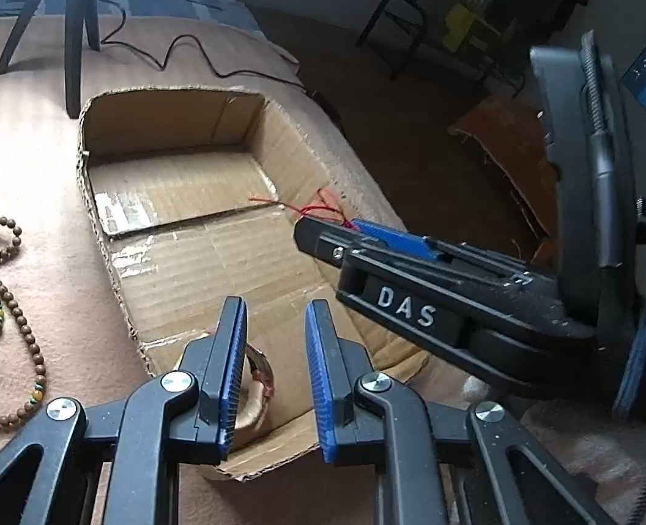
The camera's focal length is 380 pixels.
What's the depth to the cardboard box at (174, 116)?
The cardboard box at (174, 116) is at a depth of 271 mm.
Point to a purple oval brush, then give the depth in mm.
I can't tell, because I don't see any purple oval brush.
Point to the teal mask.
The camera can't see the teal mask from here.
